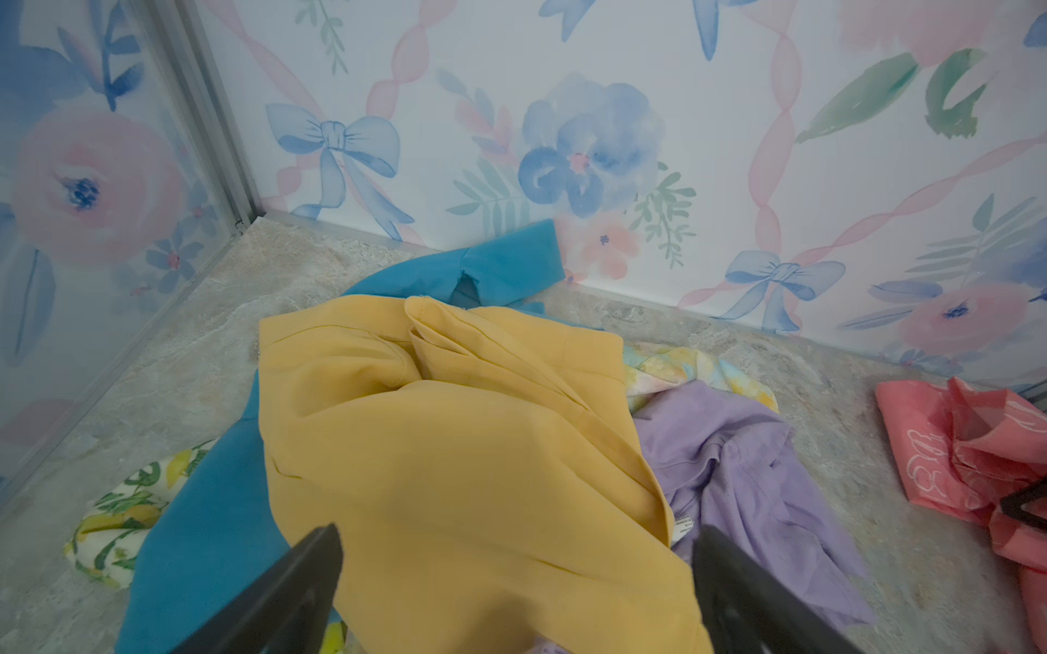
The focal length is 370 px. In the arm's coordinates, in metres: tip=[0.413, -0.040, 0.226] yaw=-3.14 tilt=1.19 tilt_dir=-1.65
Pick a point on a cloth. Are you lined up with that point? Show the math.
Cloth: at (732, 475)
Going straight down, the gripper lands at: (465, 610)
Gap right in the picture ≈ 0.224 m
Gap up in the picture ≈ 0.096 m
Picture right, in the arm's axes = (cos(yaw), sin(yaw)) = (cos(-3.14), sin(-3.14)) = (-1.000, -0.002)
Picture up, in the arm's axes = (-sin(yaw), cos(yaw)) = (0.002, -1.000)
Move = gap right * picture right + gap up * picture up = 0.224 * (-1.000, -0.002) + 0.096 * (0.002, -1.000) = (-0.224, -0.096) m
Goal = tip + move = (0.413, -0.040) + (-0.224, -0.096) = (0.189, -0.136) m
Length of the move = sqrt((-0.224)^2 + (-0.096)^2) = 0.244 m
Lined up (within 0.02 m)? 0.244 >= 0.02, so no
